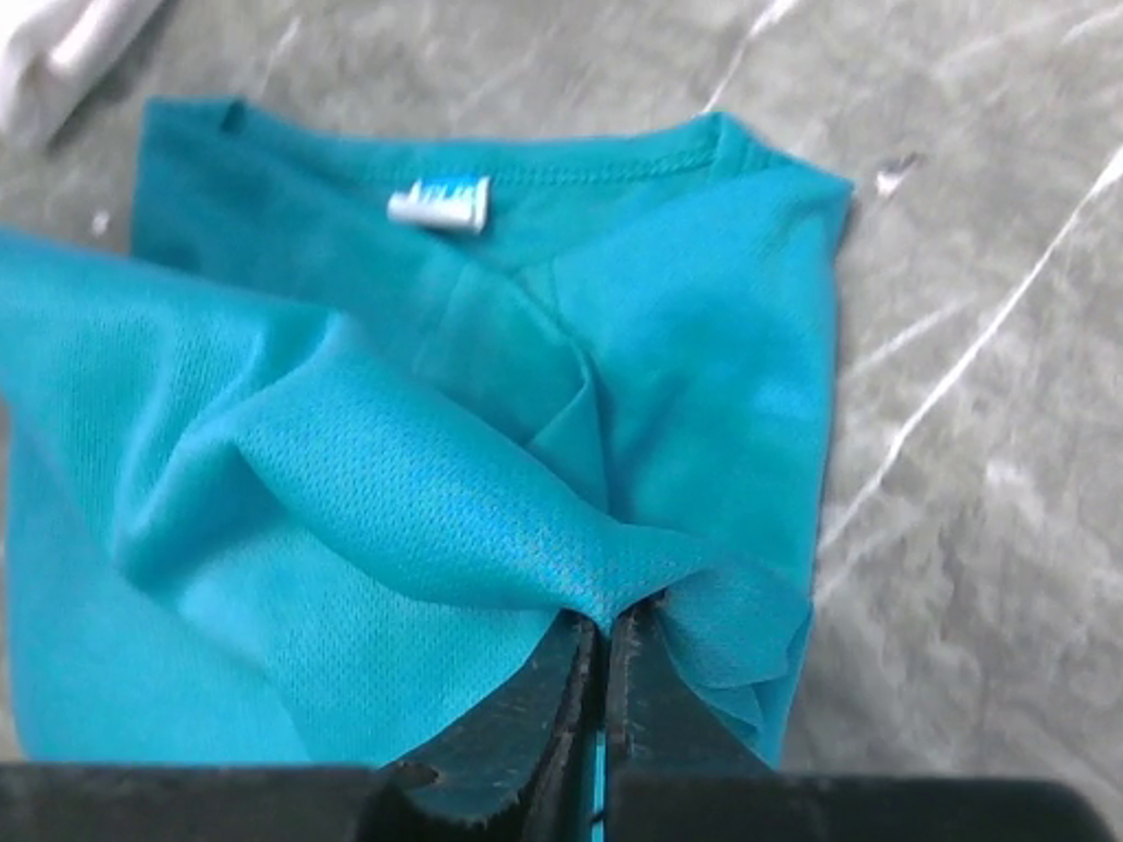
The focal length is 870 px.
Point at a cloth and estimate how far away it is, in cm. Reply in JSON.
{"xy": [332, 444], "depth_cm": 14.3}
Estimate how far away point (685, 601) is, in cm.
14.5
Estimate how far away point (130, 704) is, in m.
0.247
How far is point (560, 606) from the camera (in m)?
0.134
